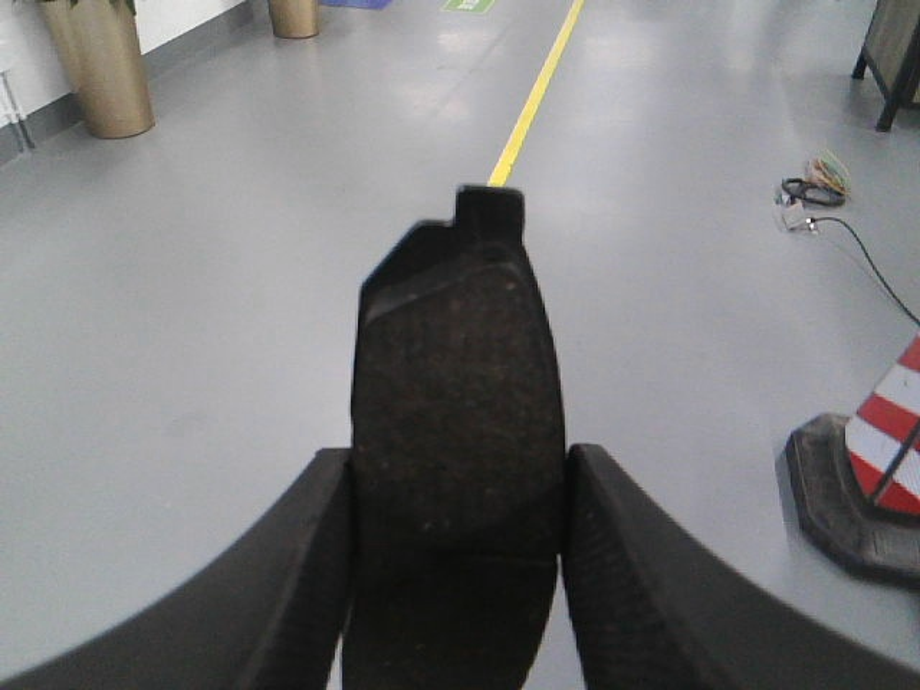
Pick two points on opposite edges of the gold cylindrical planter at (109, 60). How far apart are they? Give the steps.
Actual span ≈ 26.3 cm
Edges: (68, 75), (138, 50)
Span in pixels = sqrt((138 - 68)^2 + (75 - 50)^2) = 74 px
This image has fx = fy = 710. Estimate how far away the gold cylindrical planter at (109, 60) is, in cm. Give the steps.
Depth = focal length * actual span / span in pixels = 710 * 26.3 / 74 = 252.3 cm
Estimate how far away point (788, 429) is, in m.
1.56
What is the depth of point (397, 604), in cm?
12.6
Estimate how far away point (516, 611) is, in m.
0.13
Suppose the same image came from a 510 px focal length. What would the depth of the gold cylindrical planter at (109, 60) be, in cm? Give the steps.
Depth = focal length * actual span / span in pixels = 510 * 26.3 / 74 = 181.3 cm
